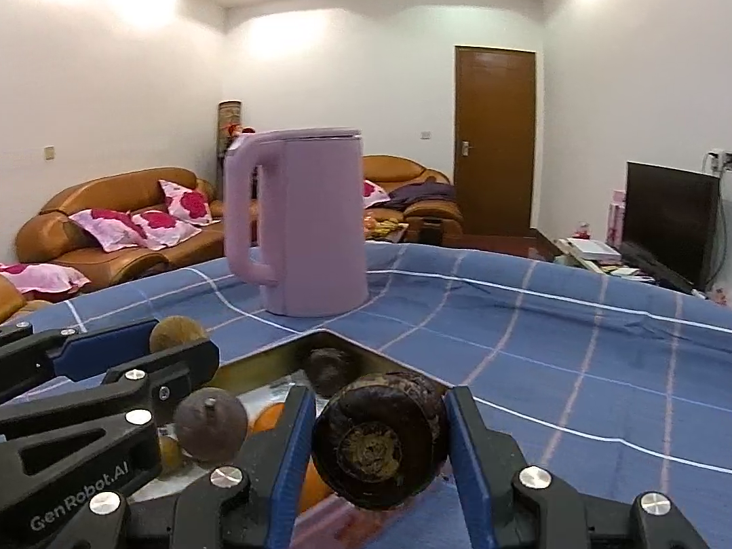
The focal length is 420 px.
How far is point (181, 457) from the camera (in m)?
0.23
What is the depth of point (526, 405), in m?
0.31
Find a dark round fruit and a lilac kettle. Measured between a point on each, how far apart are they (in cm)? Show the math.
Dark round fruit: pixel (380, 442), depth: about 10.6 cm
Lilac kettle: pixel (309, 267), depth: about 46.8 cm
Difference across the image: about 10.1 cm
Depth difference = 46.8 - 10.6 = 36.2 cm
Total distance = sqrt(difference across the image^2 + depth difference^2) = sqrt(10.1^2 + 36.2^2) = 37.6 cm
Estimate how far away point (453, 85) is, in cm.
395.2
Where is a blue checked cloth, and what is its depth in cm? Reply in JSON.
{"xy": [625, 387], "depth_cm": 31.9}
